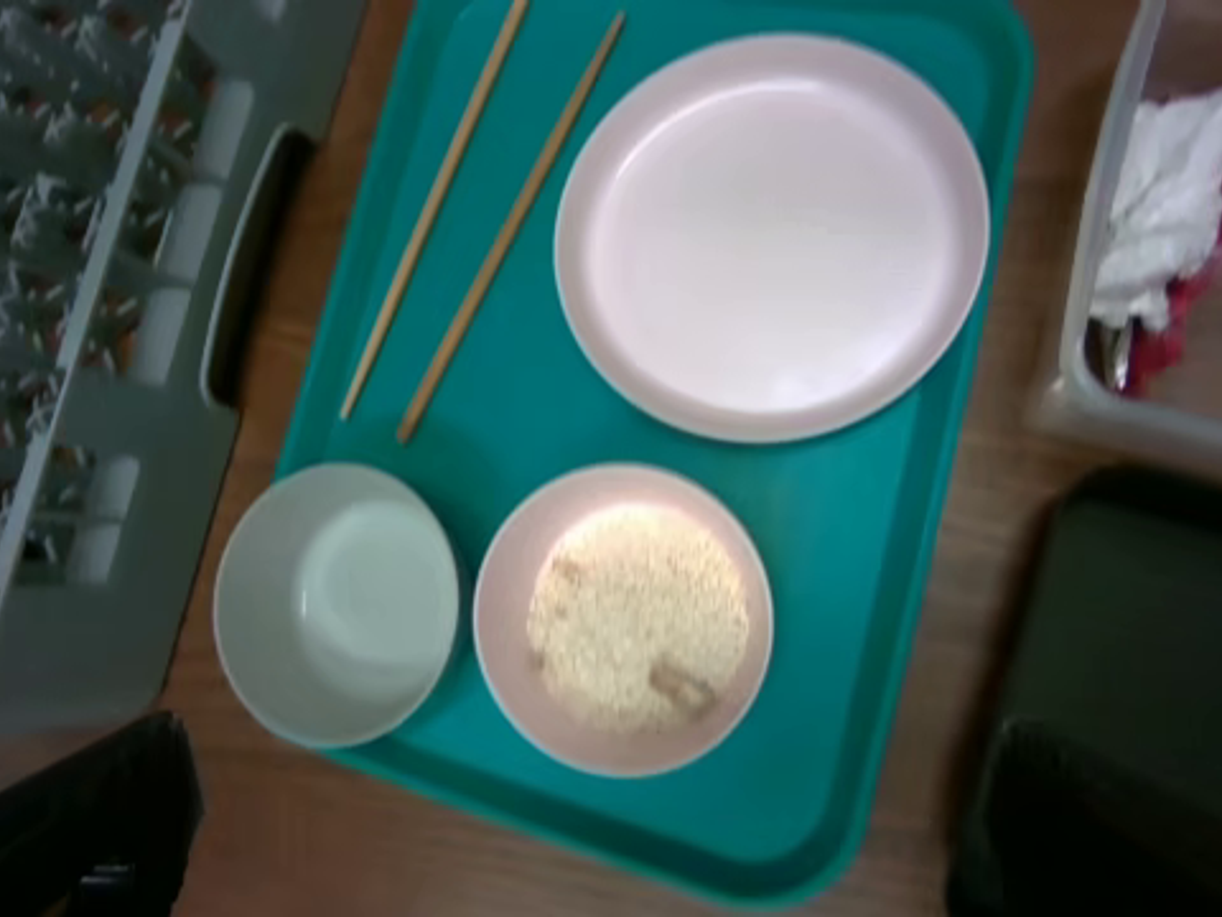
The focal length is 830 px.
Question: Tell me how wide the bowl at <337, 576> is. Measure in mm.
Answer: 109 millimeters

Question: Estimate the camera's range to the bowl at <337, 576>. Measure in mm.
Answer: 404 millimeters

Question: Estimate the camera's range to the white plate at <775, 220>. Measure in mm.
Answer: 375 millimeters

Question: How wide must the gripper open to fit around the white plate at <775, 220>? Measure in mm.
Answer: 186 millimeters

